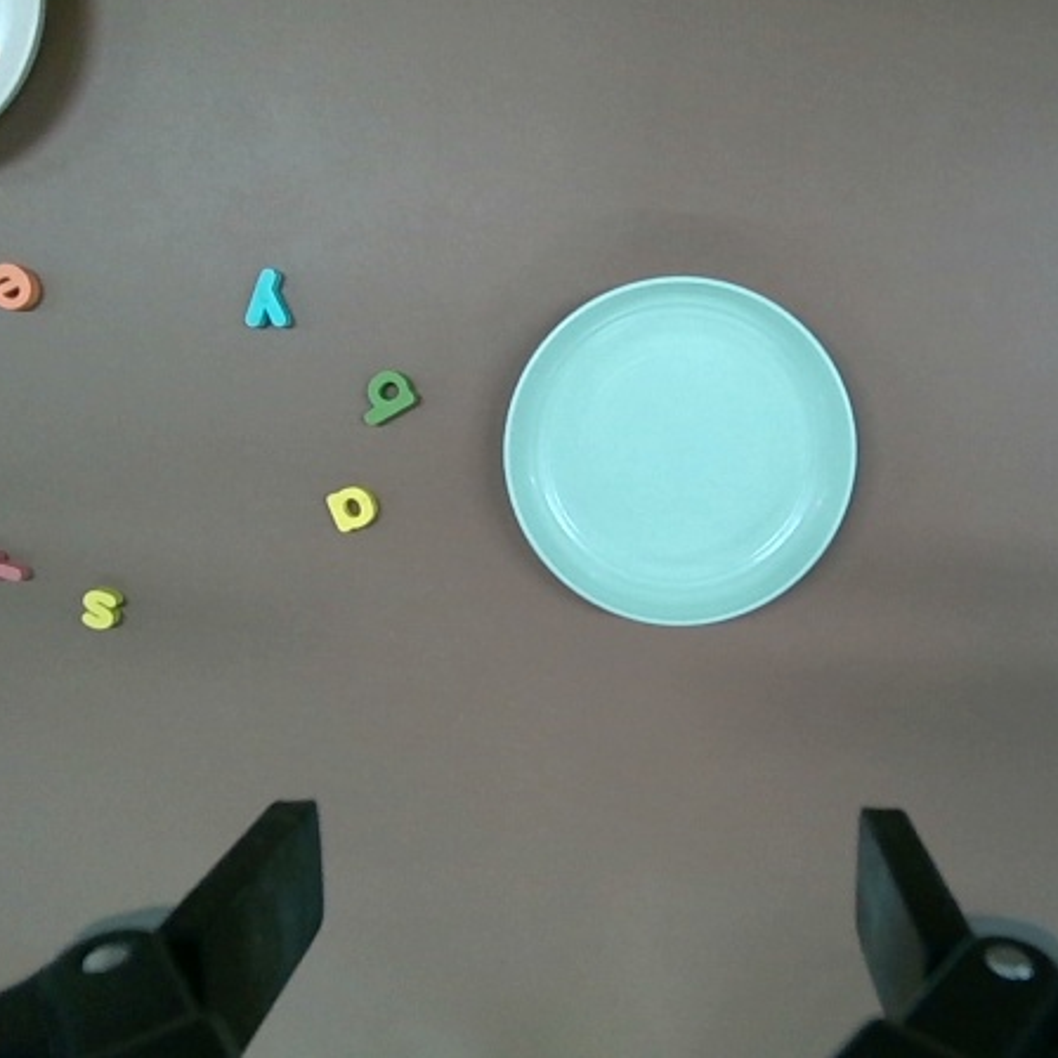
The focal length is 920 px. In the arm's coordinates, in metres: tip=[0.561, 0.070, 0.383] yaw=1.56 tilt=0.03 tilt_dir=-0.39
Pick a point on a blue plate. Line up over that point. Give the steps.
Blue plate: at (681, 430)
Going straight down, the gripper lands at: (641, 500)
Error right in the image ≈ 0.024 m
Error up in the image ≈ 0.041 m
Image right, in the arm's axes = (cos(yaw), sin(yaw)) = (cos(1.56), sin(1.56)) = (0.011, 1.000)
Image up, in the arm's axes = (-sin(yaw), cos(yaw)) = (-1.000, 0.011)
Move = error right × image right + error up × image up = 0.024 × (0.011, 1.000) + 0.041 × (-1.000, 0.011) = (-0.041, 0.024) m
Target = tip + move = (0.561, 0.070) + (-0.041, 0.024) = (0.520, 0.094) m
Distance to move = √((-0.041)² + 0.024²) = 0.048 m
Lined up before moving (within 0.02 m)? 0.048 ≥ 0.02, so no
